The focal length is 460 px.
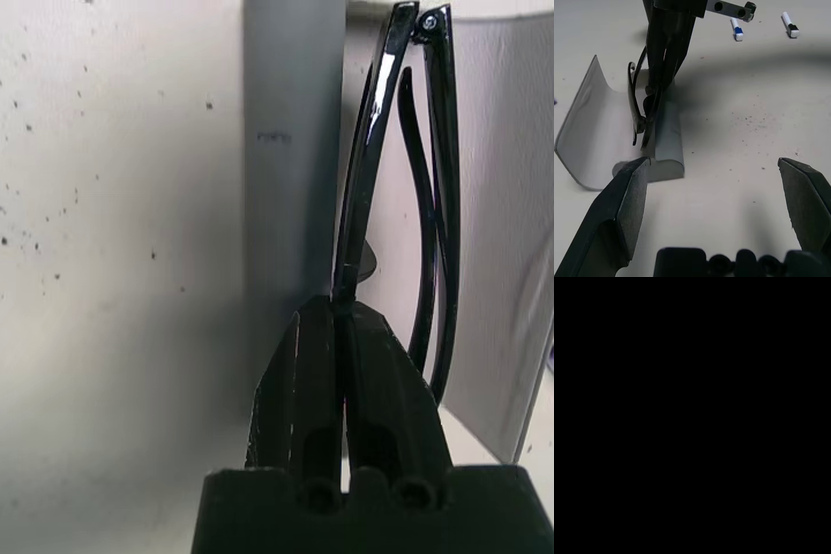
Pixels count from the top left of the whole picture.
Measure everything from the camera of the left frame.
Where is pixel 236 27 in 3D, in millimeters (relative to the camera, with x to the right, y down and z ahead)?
(-11, -69, 124)

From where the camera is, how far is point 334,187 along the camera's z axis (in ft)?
0.45

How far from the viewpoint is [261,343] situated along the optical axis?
0.529 ft

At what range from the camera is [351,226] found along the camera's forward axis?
4.54 inches

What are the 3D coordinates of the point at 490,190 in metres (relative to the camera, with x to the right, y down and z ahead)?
(0.073, -0.030, 0.154)

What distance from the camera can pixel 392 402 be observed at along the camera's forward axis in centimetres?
8.3

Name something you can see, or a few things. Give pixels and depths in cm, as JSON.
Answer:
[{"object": "folded black sunglasses", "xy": [367, 161], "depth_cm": 11.2}]

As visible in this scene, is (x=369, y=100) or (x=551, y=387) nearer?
(x=369, y=100)

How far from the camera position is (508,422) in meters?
0.16

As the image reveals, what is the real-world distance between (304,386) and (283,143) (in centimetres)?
7.4

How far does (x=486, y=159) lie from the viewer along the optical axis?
0.15 m

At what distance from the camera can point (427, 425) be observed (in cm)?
7.7

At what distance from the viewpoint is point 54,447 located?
0.510 feet

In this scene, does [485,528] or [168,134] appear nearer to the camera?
[485,528]

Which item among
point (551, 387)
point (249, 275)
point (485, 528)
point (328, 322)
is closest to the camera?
point (485, 528)

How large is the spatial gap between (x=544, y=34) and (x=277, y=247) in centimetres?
9.8

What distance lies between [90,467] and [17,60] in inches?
5.18
